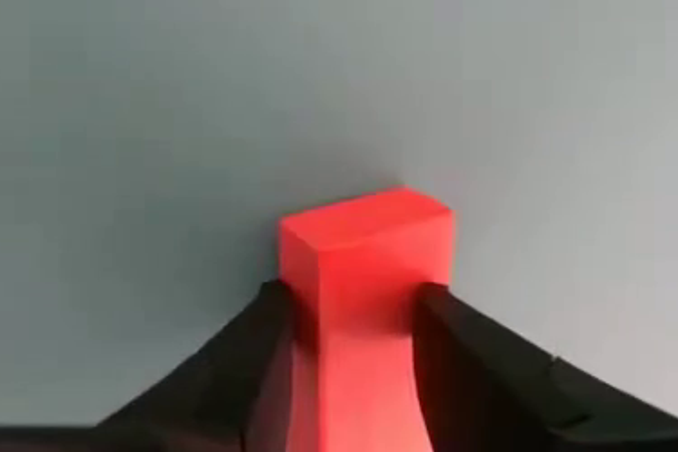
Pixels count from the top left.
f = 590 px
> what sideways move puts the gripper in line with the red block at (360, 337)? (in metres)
right 0.001 m
